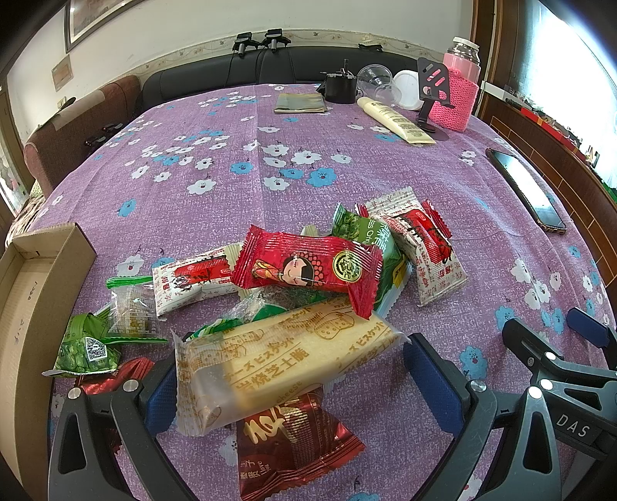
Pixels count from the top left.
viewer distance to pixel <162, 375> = 7.2 cm
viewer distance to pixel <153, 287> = 12.0 cm
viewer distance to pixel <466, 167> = 22.6 cm
